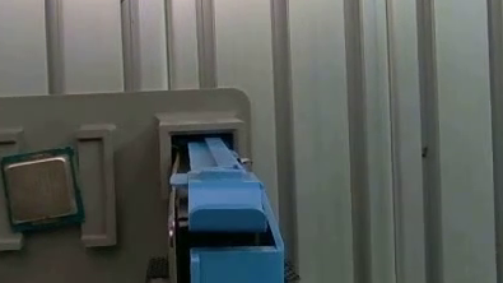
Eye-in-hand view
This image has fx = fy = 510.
**Splitting the picture with one vertical line so the processor chip at (41,189) and the disk at (228,278) land on different sides, which side gets the disk at (228,278): left or right? Answer in JSON.**
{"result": "right"}

**If we want the disk at (228,278) and the processor chip at (41,189) less likely to touch, which way should the disk at (228,278) be nudged sideways in the picture, left or right? Answer in JSON.**
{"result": "right"}

**For the disk at (228,278) and the processor chip at (41,189) to be equally far from the camera by moving only the disk at (228,278), should the disk at (228,278) go away from the camera or toward the camera? Answer in JSON.**
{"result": "away from the camera"}

